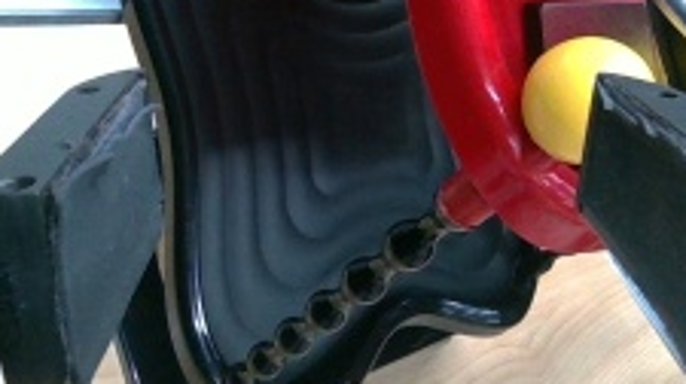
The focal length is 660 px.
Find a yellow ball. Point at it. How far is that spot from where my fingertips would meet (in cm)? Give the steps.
Where the fingertips would meet: at (388, 137), depth ≈ 11.2 cm
Yellow ball: at (568, 65), depth ≈ 16.0 cm
Ahead = object depth − fingertip depth = 16.0 − 11.2 = 4.8 cm
Right of the fingertips ≈ 4.8 cm
Down from the fingertips ≈ -1.7 cm
Distance = √(ahead² + right² + down²) = √(4.8² + 4.8² + (-1.7)²) = 7.0 cm
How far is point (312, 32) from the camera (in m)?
0.390
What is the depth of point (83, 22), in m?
1.389
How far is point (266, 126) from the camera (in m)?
0.367
